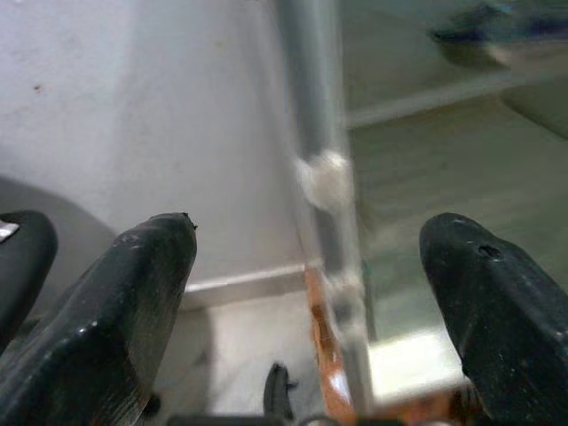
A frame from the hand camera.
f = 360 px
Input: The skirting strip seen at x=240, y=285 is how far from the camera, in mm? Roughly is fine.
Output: 926 mm
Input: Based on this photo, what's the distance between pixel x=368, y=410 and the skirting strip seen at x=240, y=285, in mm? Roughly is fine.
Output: 507 mm
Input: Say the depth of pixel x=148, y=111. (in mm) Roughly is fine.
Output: 646 mm
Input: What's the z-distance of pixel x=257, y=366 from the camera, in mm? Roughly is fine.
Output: 823 mm
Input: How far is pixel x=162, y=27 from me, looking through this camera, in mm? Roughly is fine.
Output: 562 mm
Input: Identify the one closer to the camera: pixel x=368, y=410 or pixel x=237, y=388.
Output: Pixel x=368, y=410
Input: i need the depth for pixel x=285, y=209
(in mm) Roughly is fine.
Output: 817 mm
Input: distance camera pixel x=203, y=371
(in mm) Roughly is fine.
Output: 836 mm
